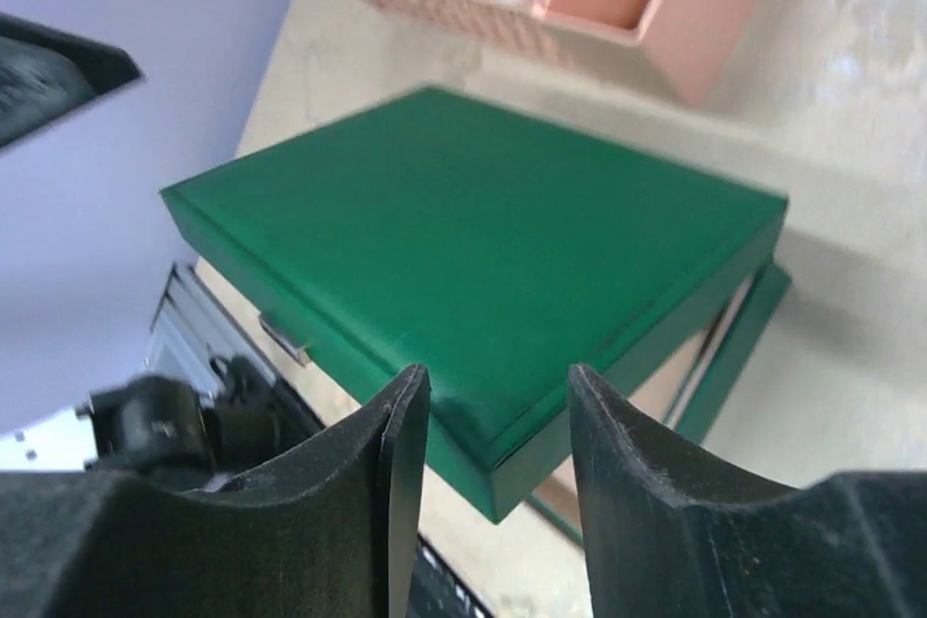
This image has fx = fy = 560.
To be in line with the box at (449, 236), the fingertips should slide 2cm left.
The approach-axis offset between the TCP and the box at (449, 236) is 8cm.
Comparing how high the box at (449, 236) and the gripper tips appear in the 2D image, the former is higher.
